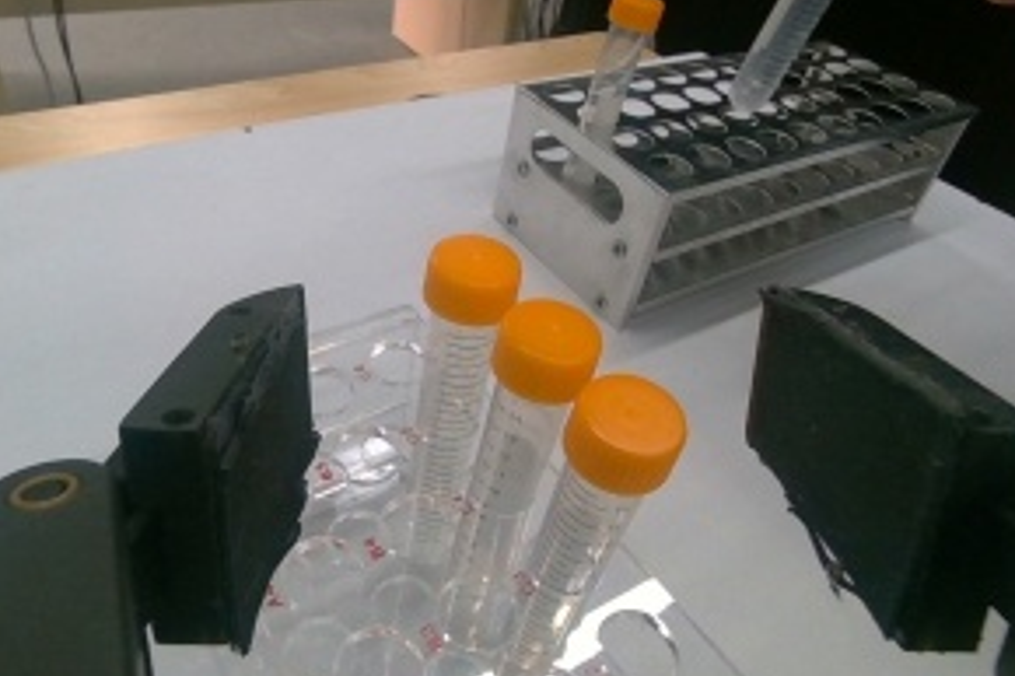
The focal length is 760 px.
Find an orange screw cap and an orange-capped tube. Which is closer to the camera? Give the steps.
Orange screw cap: at (474, 271), depth: about 16.3 cm
Orange-capped tube: at (628, 422), depth: about 13.6 cm
Comparison: 13.6 < 16.3
Closer to the camera: orange-capped tube
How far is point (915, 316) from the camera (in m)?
0.38
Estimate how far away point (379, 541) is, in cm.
17.1
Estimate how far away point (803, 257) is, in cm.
41.3
